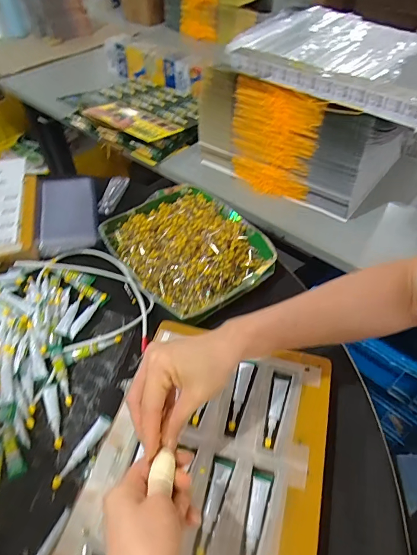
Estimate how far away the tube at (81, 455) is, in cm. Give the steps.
Edges: (108, 417), (52, 490)
Physical size ~ 10.5 cm
Apparent size = sqrt((108 - 52)**2 + (490 - 417)**2) = 92 px
Focal length ~ 370 px
Distance from the camera = focal length * physical size / apparent size = 370 * 10.5 / 92 = 42.2 cm
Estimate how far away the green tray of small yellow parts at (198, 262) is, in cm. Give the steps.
Edges: (148, 198), (236, 298)
Physical size ~ 22.5 cm
Apparent size = sqrt((236 - 148)**2 + (298 - 198)**2) = 133 px
Distance from the camera = focal length * physical size / apparent size = 370 * 22.5 / 133 = 62.6 cm
